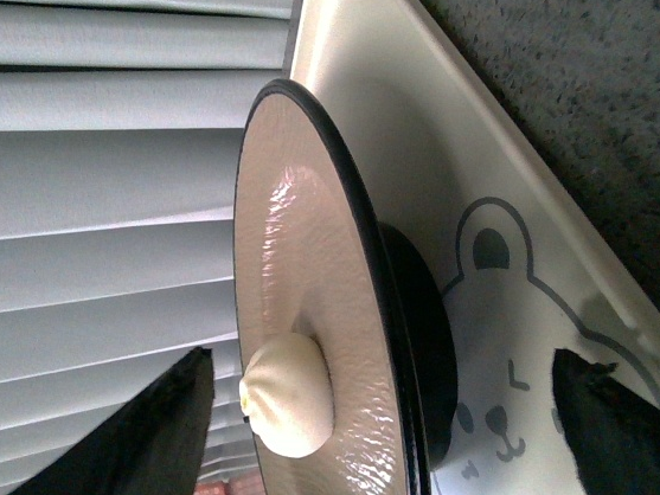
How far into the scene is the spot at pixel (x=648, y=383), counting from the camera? 93 millimetres
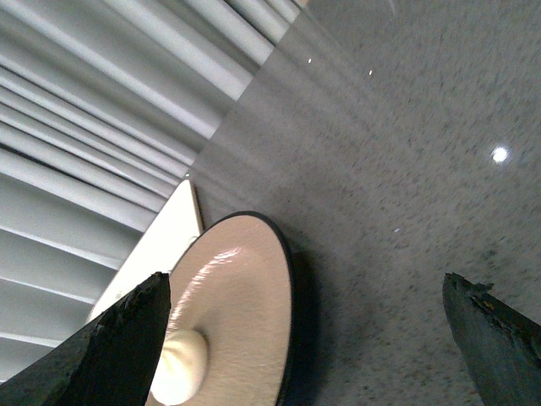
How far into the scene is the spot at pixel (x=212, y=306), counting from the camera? 318 millimetres
